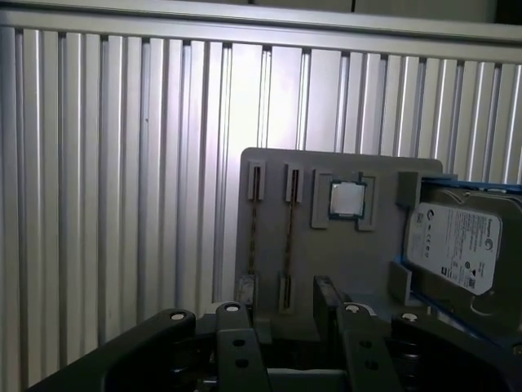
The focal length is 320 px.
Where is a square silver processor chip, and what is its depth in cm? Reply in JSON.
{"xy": [347, 199], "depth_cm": 31.3}
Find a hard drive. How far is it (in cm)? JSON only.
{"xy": [462, 248], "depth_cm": 24.2}
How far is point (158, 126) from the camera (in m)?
0.319
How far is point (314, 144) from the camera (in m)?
0.325
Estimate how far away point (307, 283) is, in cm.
33.0
